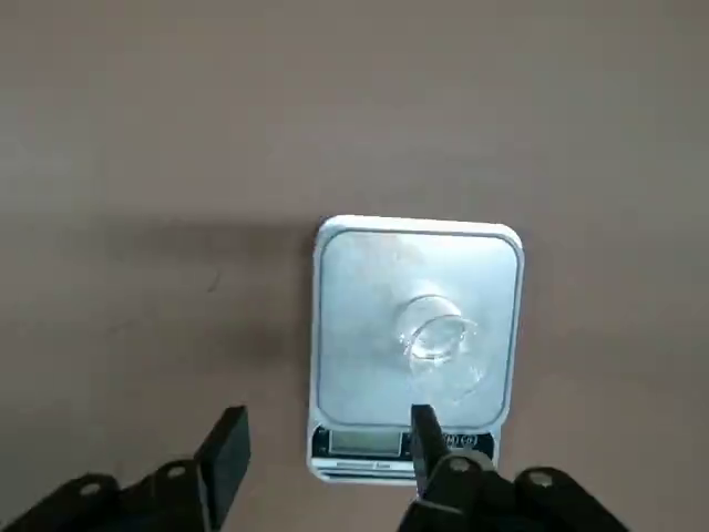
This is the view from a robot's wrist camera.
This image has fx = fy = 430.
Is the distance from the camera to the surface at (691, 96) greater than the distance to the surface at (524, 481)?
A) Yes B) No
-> A
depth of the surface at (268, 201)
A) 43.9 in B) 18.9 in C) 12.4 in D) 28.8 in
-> C
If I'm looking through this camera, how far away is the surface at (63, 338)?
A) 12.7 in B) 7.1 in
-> A
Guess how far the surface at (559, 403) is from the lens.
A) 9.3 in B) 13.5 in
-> B
